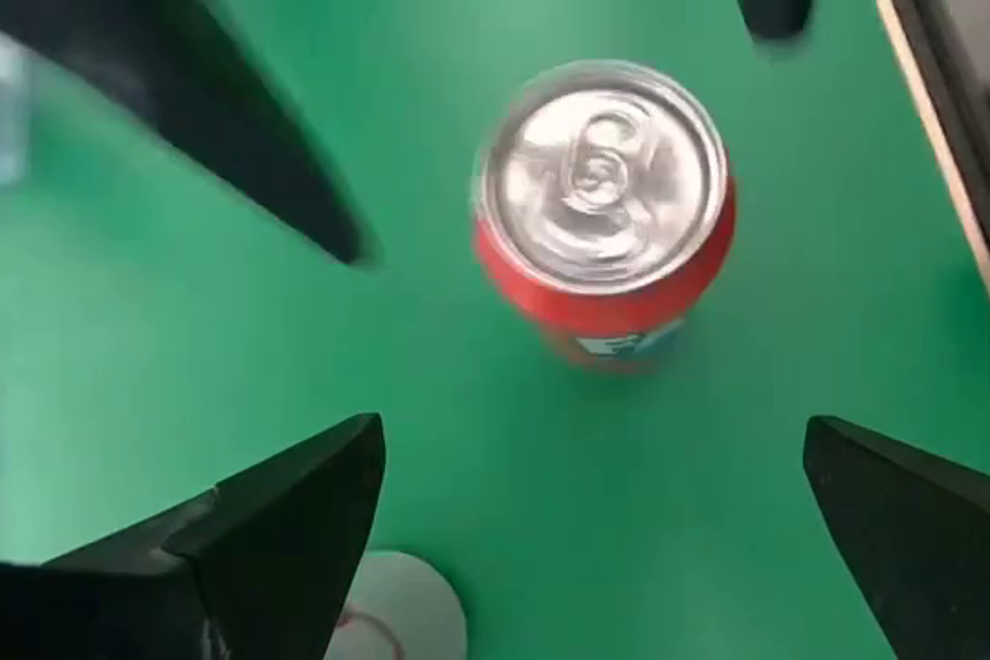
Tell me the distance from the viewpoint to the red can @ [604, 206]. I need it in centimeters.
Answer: 12.6 centimeters
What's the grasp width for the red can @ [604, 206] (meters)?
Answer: 0.061 meters
